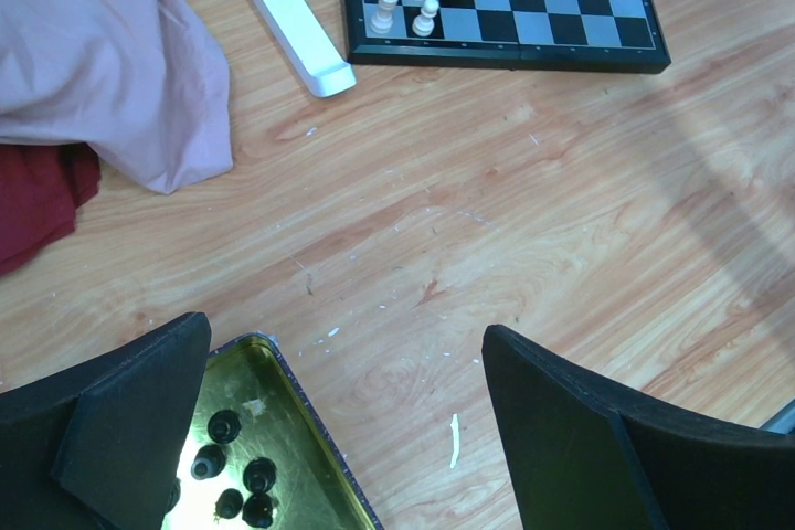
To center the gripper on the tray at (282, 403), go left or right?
Left.
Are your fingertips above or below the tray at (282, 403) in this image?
Above.
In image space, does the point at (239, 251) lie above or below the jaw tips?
Above.
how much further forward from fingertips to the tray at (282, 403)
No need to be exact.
2 inches.
